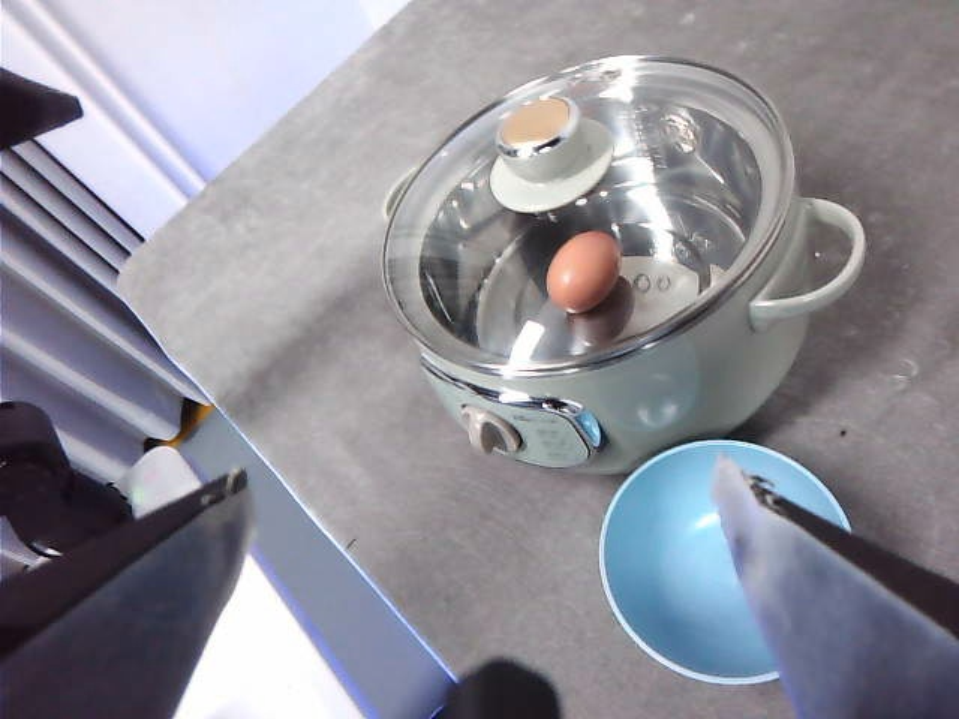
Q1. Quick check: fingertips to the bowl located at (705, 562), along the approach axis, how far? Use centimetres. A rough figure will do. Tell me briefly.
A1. Around 20 centimetres forward.

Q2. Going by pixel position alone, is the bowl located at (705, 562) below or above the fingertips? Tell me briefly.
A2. The bowl located at (705, 562) appears below the fingertips in the photo.

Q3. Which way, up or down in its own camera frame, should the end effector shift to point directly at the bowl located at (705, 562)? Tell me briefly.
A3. Down, in its own frame.

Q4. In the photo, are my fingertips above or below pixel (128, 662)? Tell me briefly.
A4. The fingertips appear above pixel (128, 662) in the photo.

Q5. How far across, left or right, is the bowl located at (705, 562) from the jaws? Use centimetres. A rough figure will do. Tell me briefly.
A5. 12 centimetres right, roughly.

